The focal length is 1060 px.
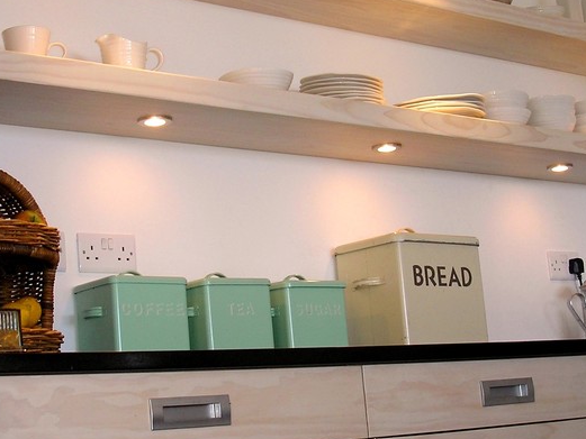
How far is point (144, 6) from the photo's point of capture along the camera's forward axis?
2811 millimetres

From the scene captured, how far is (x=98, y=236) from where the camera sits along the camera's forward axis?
2.60 metres

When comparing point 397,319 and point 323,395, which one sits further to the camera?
point 397,319

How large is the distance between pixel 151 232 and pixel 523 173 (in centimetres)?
145

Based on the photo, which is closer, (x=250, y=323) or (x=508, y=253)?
(x=250, y=323)

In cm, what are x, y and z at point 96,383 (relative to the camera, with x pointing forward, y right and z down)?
(184, -34, 28)

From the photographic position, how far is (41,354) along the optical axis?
1.77 metres

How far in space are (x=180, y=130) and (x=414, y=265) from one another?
0.71 metres

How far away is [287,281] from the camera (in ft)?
8.68

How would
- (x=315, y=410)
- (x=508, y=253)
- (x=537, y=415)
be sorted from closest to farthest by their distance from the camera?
(x=315, y=410)
(x=537, y=415)
(x=508, y=253)

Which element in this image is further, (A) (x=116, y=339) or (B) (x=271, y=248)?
(B) (x=271, y=248)

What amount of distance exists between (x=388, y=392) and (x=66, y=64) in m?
0.99

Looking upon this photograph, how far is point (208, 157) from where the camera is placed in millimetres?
2862

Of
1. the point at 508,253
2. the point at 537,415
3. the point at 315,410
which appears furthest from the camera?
the point at 508,253

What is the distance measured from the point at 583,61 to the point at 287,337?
179 centimetres

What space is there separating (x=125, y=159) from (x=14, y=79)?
53 centimetres

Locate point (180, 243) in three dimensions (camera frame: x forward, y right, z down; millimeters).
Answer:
(2762, -293, 61)

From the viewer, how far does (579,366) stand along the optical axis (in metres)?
2.70

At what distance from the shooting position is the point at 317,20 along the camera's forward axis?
3.16m

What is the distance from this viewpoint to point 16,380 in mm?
1754

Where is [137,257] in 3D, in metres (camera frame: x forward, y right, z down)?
(2.67, -0.39, 0.10)

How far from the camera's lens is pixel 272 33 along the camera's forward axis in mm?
3078

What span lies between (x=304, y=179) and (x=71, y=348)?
0.90 metres
